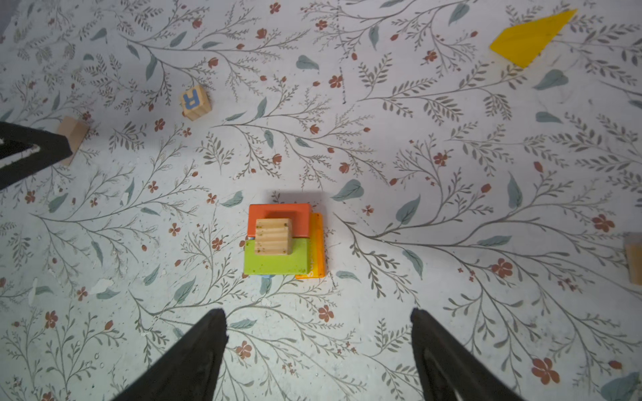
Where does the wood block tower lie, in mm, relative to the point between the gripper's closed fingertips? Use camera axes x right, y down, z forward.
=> (-31, -12, 98)
